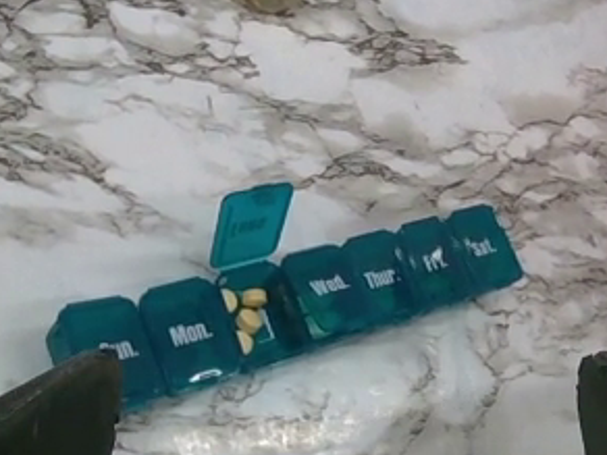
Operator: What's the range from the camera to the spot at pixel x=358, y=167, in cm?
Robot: About 38.3 centimetres
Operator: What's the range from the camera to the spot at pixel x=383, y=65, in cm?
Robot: About 41.4 centimetres
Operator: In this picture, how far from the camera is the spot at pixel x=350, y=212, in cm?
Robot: About 37.1 centimetres
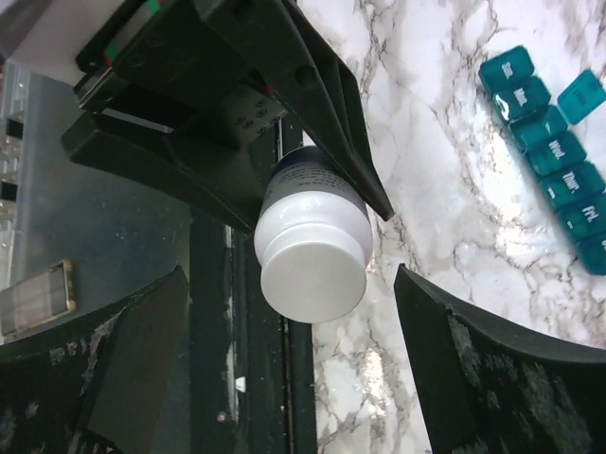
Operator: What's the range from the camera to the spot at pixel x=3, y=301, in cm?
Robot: About 60.3 centimetres
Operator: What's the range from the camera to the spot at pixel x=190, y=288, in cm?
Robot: About 45.8 centimetres
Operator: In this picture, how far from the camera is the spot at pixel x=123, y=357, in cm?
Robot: About 9.5 centimetres
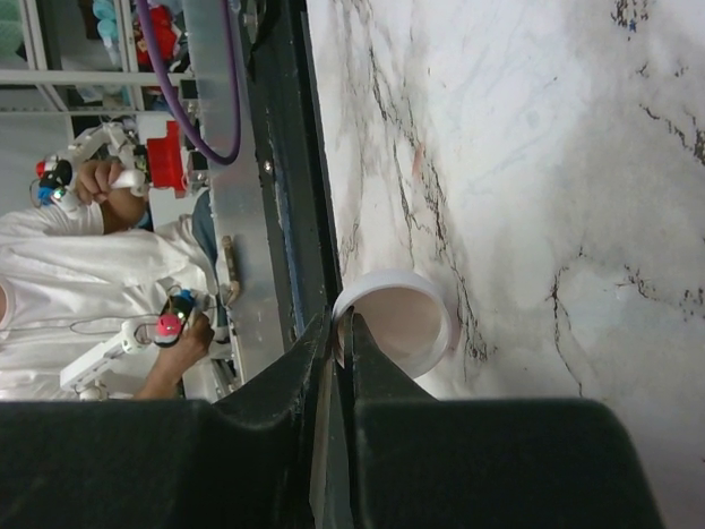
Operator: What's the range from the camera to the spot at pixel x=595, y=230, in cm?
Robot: About 9.4 centimetres
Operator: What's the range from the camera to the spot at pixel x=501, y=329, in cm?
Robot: About 12.7 centimetres
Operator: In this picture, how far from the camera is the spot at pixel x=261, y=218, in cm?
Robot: About 40.8 centimetres
